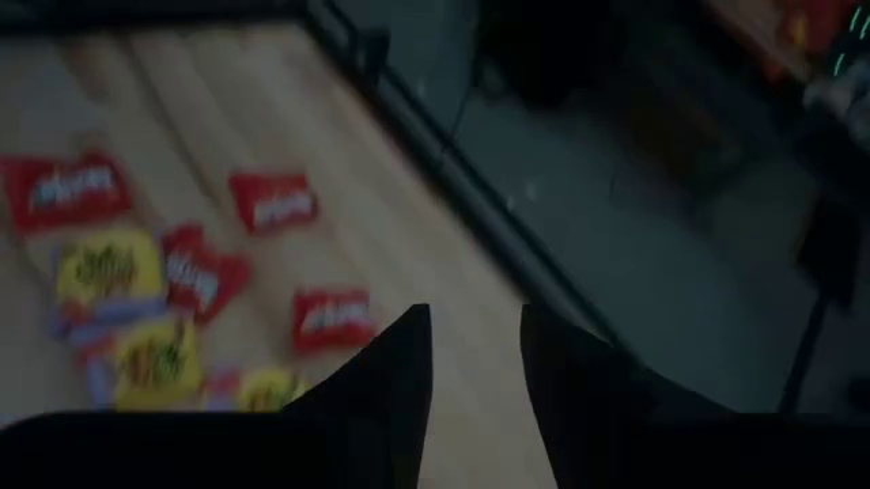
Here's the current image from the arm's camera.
Q1. Can you tell how far the red candy packet seen at 61,194 is from the camera (cm)? A rough figure will do.
A1. ~36 cm.

Q2. How far do the fingertips need to slide left or right to match up with the red candy packet seen at 61,194 (cm)? A rough figure will do.
A2. 33 cm left.

